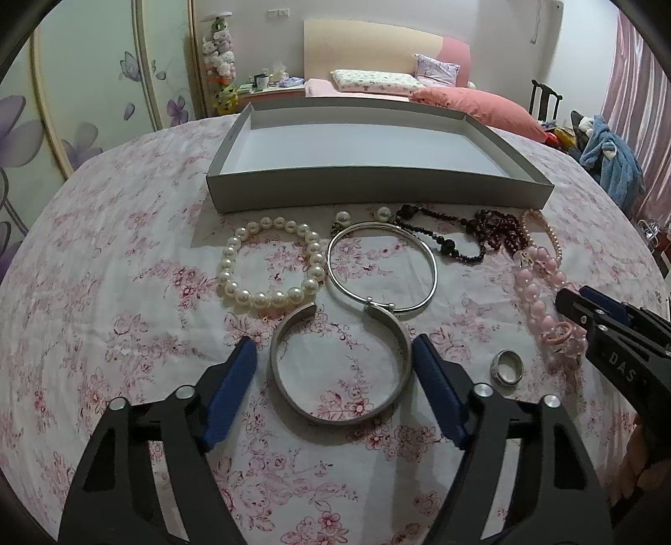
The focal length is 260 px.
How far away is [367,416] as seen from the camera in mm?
99

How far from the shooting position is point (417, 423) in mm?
100

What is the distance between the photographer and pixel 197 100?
1.52 m

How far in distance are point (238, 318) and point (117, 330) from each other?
87 millimetres

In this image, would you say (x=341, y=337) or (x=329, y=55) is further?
(x=329, y=55)

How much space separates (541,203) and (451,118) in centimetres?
20.3

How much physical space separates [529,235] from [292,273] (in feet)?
0.66

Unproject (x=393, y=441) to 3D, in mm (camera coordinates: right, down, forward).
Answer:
(26, 75, 95)

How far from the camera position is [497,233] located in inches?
7.12

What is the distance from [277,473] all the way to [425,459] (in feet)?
0.21

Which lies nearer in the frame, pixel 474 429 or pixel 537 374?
pixel 474 429

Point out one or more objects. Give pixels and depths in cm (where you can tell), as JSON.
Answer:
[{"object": "pink bead bracelet", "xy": [541, 302]}, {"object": "white pearl bracelet", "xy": [268, 263]}, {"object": "ring", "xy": [508, 367]}, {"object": "thin silver bangle", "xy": [381, 268]}, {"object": "empty grey tray", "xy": [377, 184], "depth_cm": 17.8}, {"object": "wide silver cuff", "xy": [339, 369], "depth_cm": 11.7}]

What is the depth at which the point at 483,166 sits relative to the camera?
0.26m

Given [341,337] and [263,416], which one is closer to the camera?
[263,416]

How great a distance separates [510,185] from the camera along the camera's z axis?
18.3cm

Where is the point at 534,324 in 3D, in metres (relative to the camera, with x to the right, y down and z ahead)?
(0.133, 0.035, 0.132)

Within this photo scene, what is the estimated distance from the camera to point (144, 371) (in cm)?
10.6

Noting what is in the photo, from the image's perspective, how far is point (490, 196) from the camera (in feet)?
0.64
